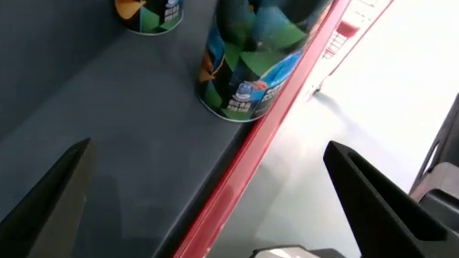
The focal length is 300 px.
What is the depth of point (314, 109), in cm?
150.4
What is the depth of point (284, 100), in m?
0.275
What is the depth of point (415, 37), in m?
1.673
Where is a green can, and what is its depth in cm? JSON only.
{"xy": [263, 23], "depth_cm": 15.9}
